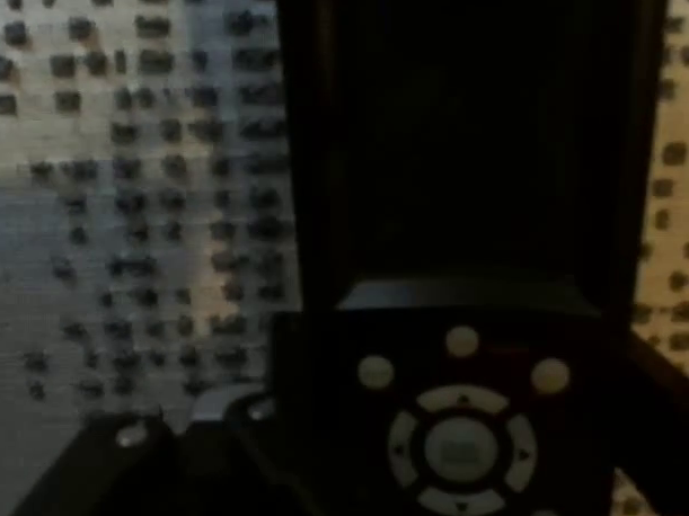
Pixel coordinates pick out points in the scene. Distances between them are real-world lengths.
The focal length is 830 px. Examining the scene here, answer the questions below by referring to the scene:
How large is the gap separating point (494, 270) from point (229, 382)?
0.203 feet

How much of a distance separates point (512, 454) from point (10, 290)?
104mm

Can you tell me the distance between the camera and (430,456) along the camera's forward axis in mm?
152

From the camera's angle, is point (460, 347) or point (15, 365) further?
point (15, 365)

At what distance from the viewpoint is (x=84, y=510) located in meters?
0.097

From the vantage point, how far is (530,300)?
0.471ft

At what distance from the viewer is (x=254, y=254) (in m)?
0.165

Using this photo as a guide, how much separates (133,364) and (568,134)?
3.81 inches

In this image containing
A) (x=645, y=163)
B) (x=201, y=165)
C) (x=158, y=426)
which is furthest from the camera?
(x=201, y=165)

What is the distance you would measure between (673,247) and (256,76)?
9.2 centimetres

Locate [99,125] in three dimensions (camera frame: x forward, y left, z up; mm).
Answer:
(159, 48, 26)

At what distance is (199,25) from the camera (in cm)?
15.7

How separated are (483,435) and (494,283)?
1.11 inches

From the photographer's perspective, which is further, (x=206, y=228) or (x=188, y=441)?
(x=206, y=228)

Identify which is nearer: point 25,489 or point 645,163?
point 645,163

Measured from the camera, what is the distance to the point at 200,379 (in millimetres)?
171

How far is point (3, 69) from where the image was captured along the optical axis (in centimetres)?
15.7

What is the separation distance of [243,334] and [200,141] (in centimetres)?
4.0

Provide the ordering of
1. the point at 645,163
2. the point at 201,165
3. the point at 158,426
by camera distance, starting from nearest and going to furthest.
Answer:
the point at 158,426 < the point at 645,163 < the point at 201,165

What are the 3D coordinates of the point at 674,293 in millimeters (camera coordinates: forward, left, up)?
(177, -69, -8)

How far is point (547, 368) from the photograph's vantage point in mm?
147

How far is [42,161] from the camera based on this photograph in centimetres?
16.0

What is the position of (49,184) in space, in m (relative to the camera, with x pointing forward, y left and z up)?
(0.161, 0.059, 0.015)
